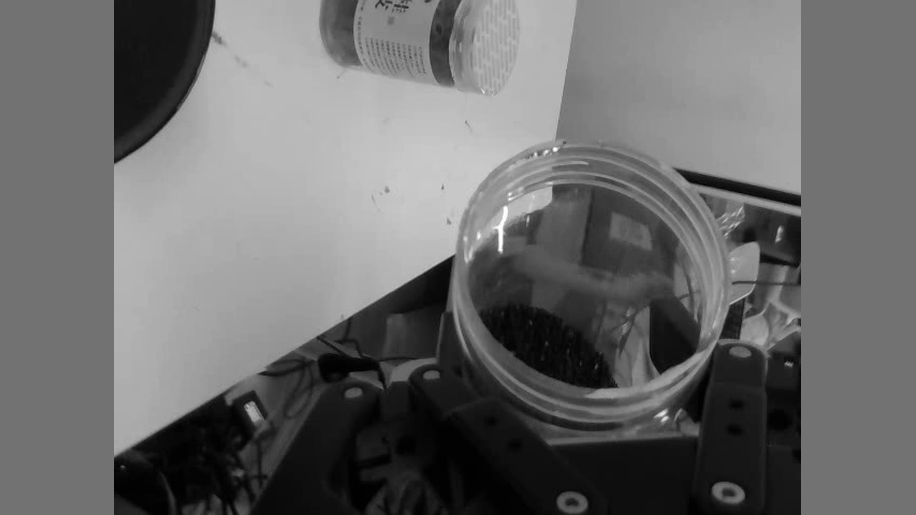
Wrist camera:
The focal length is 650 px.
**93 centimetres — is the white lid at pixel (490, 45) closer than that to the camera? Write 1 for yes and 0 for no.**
1

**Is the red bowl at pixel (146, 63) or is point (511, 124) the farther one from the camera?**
point (511, 124)

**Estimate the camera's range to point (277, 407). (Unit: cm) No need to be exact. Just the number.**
92

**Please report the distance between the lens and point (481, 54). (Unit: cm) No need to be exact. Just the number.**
40

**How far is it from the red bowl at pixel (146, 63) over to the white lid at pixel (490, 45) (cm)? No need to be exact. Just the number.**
20

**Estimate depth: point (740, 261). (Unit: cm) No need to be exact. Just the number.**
172

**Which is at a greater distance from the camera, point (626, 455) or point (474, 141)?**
point (474, 141)

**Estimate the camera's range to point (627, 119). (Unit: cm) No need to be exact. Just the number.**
117

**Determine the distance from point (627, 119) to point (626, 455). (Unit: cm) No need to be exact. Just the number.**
113

